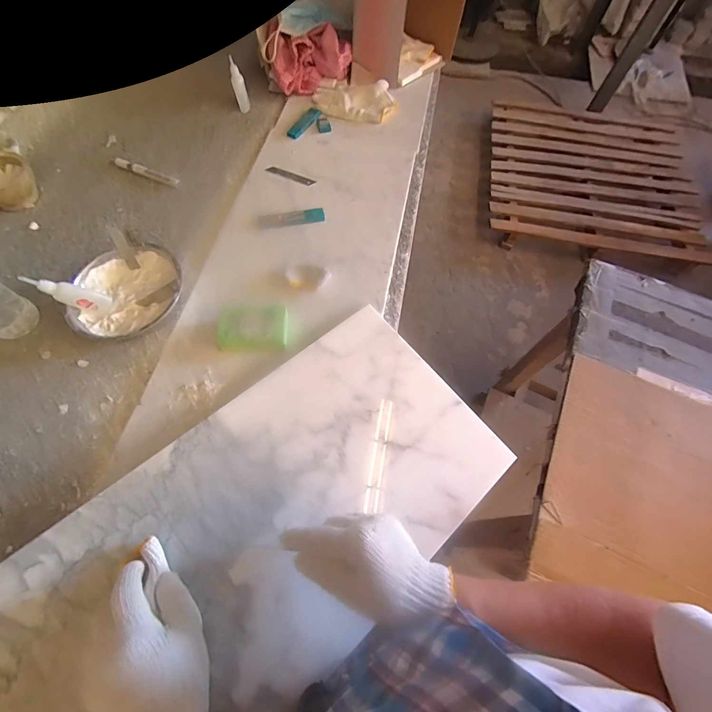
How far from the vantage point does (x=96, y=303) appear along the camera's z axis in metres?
0.494

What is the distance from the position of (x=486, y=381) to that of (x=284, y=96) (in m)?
1.050

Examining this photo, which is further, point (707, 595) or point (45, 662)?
point (707, 595)

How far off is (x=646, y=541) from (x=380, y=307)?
0.554 m

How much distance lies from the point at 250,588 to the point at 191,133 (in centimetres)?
80.5

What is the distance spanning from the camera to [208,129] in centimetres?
71.8

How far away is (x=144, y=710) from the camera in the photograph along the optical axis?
28.0 cm

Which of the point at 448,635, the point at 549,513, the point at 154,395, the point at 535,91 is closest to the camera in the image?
the point at 448,635

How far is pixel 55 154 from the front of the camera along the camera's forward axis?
0.677 m

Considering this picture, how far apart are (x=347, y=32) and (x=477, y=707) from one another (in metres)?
0.994

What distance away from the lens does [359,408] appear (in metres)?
0.473

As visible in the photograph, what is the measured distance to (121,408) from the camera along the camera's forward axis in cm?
48.2

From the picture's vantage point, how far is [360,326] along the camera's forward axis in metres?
0.523

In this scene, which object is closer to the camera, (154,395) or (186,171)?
(154,395)

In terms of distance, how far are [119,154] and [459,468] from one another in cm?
84.1

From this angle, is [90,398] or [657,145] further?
[657,145]

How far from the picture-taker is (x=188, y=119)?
73.0cm

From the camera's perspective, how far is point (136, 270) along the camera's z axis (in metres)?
0.541

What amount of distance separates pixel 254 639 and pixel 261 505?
12.7 centimetres

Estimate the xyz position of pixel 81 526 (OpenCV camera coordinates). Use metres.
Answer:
(-0.292, 0.182, 0.377)

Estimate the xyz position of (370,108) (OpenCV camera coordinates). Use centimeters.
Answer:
(3.1, -51.7, 73.8)

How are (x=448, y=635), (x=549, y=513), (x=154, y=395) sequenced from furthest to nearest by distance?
(x=549, y=513) > (x=154, y=395) > (x=448, y=635)

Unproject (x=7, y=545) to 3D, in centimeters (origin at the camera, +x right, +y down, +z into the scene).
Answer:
(-40.4, 22.0, 41.0)
